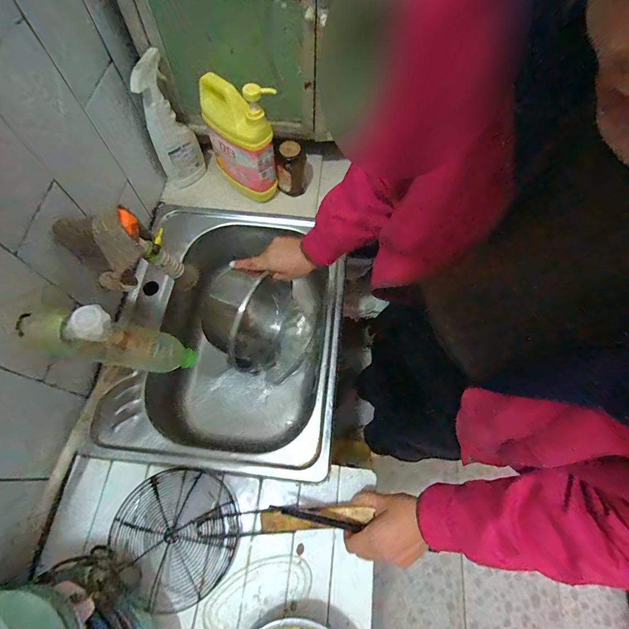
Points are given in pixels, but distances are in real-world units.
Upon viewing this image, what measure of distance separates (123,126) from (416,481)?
4.219ft

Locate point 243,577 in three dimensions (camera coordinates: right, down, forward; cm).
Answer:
(-10.1, 37.8, 51.1)

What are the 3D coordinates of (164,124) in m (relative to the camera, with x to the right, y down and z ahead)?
(-0.289, -0.365, 0.683)

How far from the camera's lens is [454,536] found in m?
0.407

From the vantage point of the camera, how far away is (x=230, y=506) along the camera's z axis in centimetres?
54.3

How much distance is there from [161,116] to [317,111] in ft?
0.959

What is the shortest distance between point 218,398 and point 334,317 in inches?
12.11

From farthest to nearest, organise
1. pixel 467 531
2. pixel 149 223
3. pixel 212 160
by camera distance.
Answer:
pixel 212 160, pixel 149 223, pixel 467 531

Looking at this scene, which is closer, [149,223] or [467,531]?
[467,531]

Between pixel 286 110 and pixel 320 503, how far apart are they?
0.723 meters

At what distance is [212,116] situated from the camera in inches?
25.80

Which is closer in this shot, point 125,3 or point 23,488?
point 23,488

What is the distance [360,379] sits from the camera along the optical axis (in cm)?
135.4

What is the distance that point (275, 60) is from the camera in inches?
24.69

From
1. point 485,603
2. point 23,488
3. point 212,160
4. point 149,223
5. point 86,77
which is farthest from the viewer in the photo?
point 485,603

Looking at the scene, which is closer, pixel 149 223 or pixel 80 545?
pixel 80 545

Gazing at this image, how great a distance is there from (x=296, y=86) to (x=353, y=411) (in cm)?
103.7

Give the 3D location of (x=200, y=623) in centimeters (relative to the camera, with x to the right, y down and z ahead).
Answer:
(-15.7, 42.4, 48.8)

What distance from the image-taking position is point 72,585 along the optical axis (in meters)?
0.403

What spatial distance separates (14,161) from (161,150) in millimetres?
328

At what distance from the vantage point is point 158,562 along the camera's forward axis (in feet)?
1.646

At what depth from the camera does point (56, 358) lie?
49.9cm

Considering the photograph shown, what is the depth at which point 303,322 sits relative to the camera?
824 millimetres
